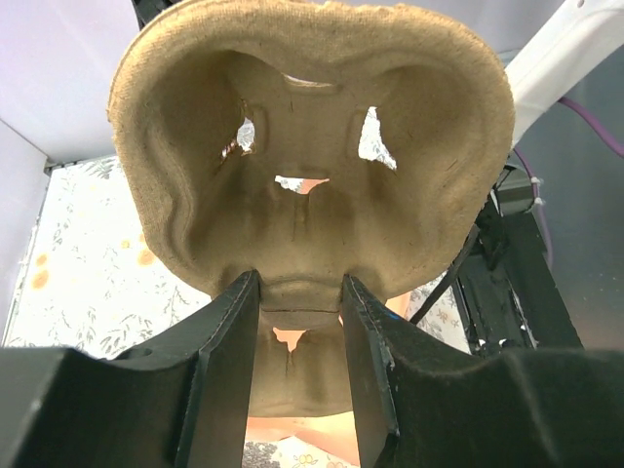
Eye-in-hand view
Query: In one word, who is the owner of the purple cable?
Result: Unknown
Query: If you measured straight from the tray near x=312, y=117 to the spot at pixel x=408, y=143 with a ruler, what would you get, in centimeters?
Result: 3.4 cm
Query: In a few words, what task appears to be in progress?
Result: Gripping and moving a brown moulded item
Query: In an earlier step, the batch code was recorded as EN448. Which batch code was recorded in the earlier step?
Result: The batch code recorded in the earlier step was EN448.
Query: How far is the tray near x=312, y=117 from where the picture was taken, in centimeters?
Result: 13.2 cm
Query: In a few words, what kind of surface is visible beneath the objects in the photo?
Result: A pale, speckled tabletop
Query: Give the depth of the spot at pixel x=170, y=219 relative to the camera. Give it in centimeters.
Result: 11.9 cm
